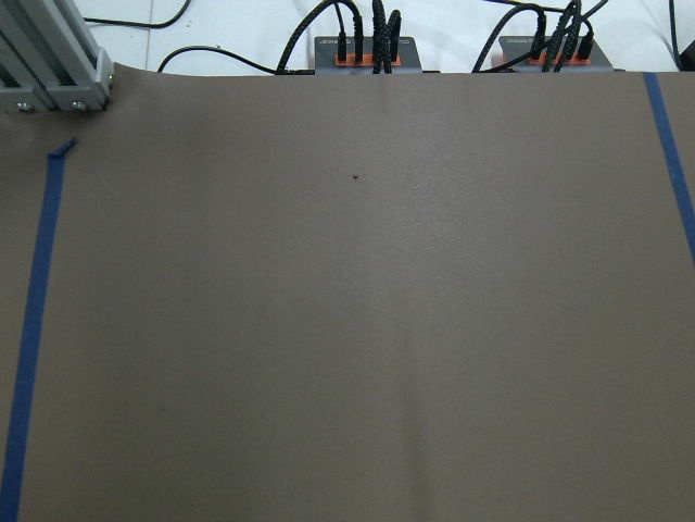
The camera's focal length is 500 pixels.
(1) What's the depth to the spot at pixel column 633, row 350? Use a full sentence.
Solution: The camera sees the spot at pixel column 633, row 350 at a depth of 29.7 cm.
(2) Is the spot at pixel column 490, row 459 more than 15 cm from where the picture was taken?
Solution: yes
(3) Please report the distance between the lens and the spot at pixel column 601, row 285. Use a full sentence.
Solution: The spot at pixel column 601, row 285 sits 31.0 cm from the camera.
(4) Give me the direct distance from the spot at pixel column 669, row 303 to the spot at pixel column 256, row 408. Use a full sentence.
Solution: The segment joining the spot at pixel column 669, row 303 and the spot at pixel column 256, row 408 has a length of 25.5 cm.
(5) Hey, which is nearer the camera, the spot at pixel column 190, row 40 or the spot at pixel column 669, row 303? Use a full sentence.
Solution: The nearer to the camera, of the spot at pixel column 190, row 40 and the spot at pixel column 669, row 303, is the spot at pixel column 669, row 303.
(6) Is the spot at pixel column 456, row 77 nearer to the point the photo was taken from than the spot at pixel column 256, row 408?
Solution: no
(7) I'd like to know the distance between the spot at pixel column 490, row 459 and the spot at pixel column 601, row 285. Use a full sentence.
Solution: Between the spot at pixel column 490, row 459 and the spot at pixel column 601, row 285, the distance is 12.7 cm.
(8) Measure the spot at pixel column 633, row 350 to the spot at pixel column 456, row 77, straight line. Use a full sentence.
Solution: distance from the spot at pixel column 633, row 350 to the spot at pixel column 456, row 77 is roughly 21.3 cm
